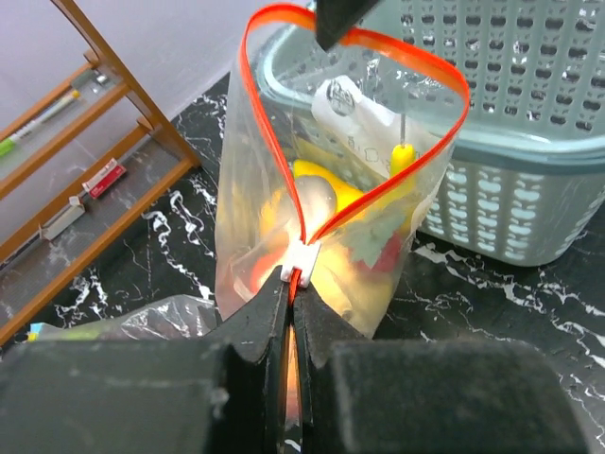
Could you work out the distance between the surface at 298,52 and the surface at 214,61?
(A) 74.7 centimetres
(B) 22.9 centimetres
(C) 135.1 centimetres
(D) 41.3 centimetres
(D) 41.3 centimetres
Distance of the surface at 32,18 from camera < 90 centimetres?
(A) Yes
(B) No
(A) Yes
Measure the straight-line distance from the surface at 328,121 to the surface at 382,128.
(A) 7.0 centimetres
(B) 4.3 centimetres
(B) 4.3 centimetres
Give me the range from the camera to the surface at 198,171.
(A) 36.4 centimetres
(B) 15.7 centimetres
(C) 55.3 centimetres
(D) 23.9 centimetres
(C) 55.3 centimetres
